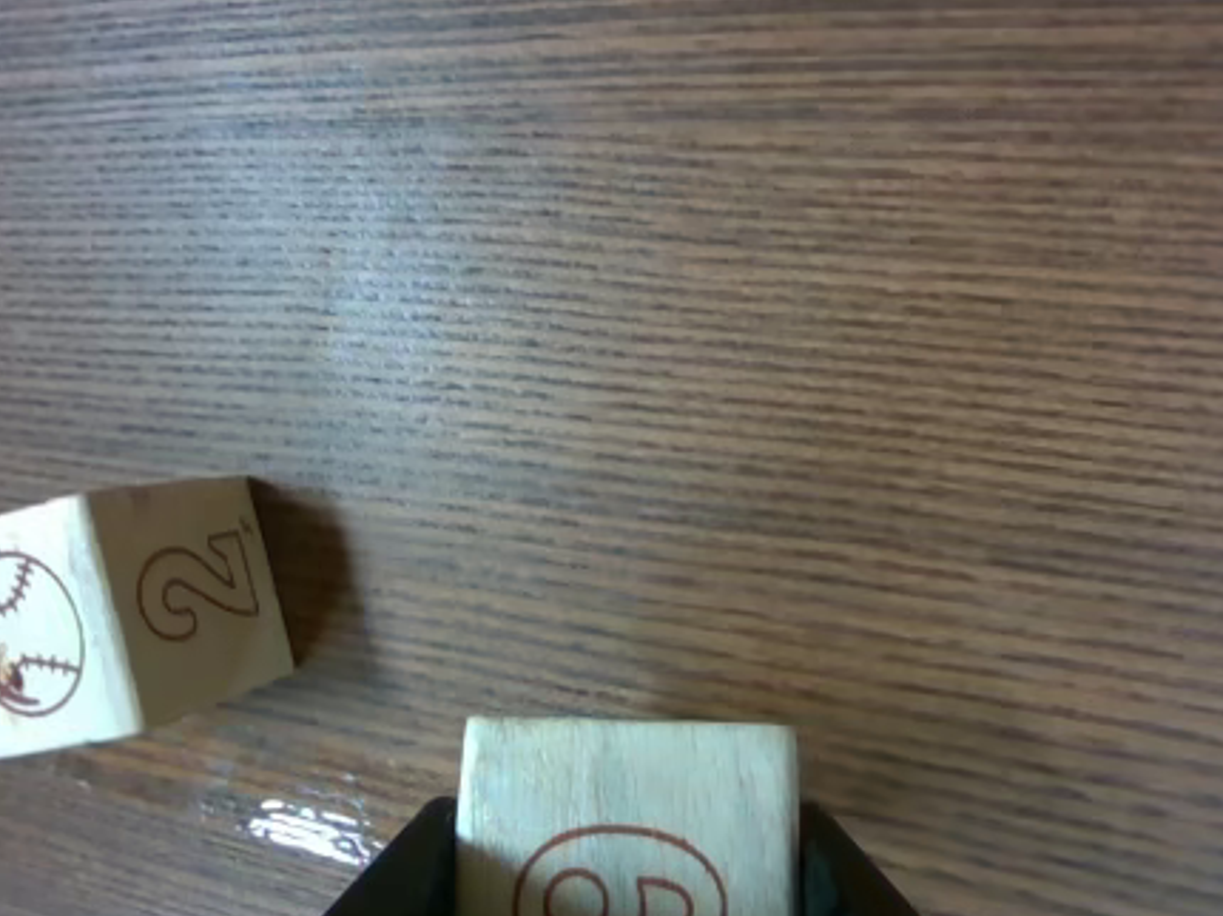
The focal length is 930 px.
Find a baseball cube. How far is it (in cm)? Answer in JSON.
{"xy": [109, 593], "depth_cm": 11.1}
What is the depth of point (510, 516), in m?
0.126
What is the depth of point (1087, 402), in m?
0.104
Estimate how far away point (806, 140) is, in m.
0.109
